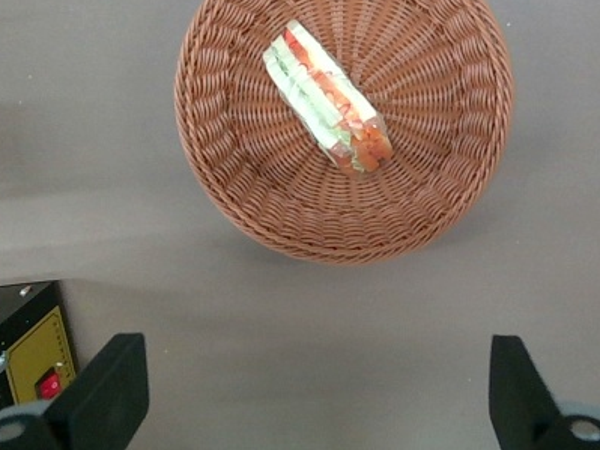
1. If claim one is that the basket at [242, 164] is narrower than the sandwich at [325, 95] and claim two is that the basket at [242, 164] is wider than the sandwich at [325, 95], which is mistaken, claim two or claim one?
claim one
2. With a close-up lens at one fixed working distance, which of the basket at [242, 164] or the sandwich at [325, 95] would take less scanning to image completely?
the sandwich
